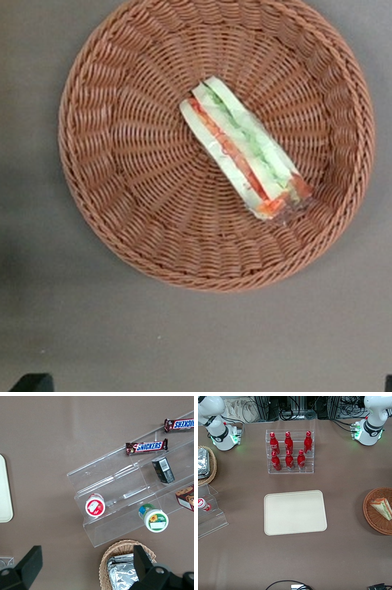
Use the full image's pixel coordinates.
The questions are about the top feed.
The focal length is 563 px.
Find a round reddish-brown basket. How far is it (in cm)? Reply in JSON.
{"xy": [125, 198], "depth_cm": 57.1}
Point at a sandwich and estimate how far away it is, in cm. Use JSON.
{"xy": [245, 149], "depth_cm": 47.8}
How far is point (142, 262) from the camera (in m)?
0.55
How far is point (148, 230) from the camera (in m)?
0.57
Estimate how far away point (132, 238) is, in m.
0.56
